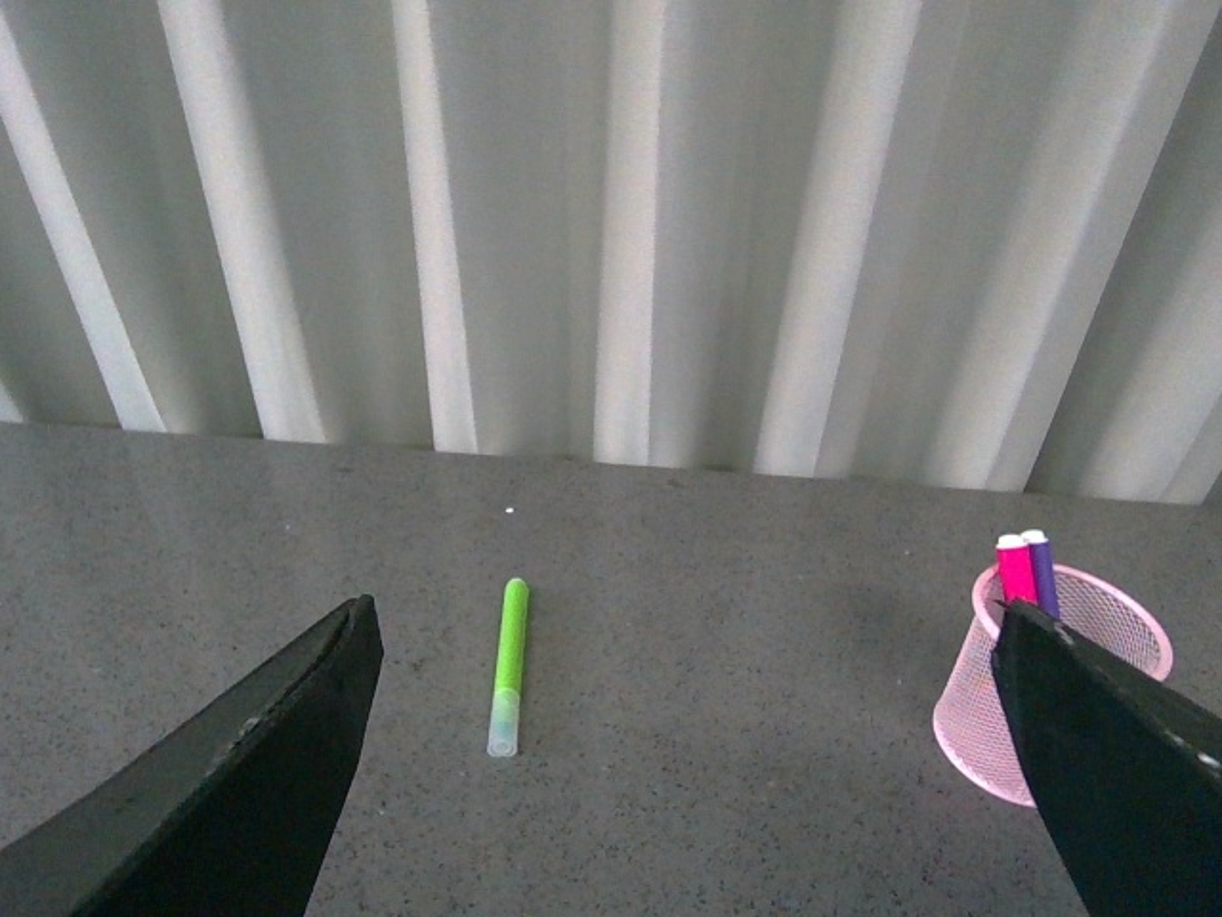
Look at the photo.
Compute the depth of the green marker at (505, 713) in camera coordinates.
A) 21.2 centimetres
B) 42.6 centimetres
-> B) 42.6 centimetres
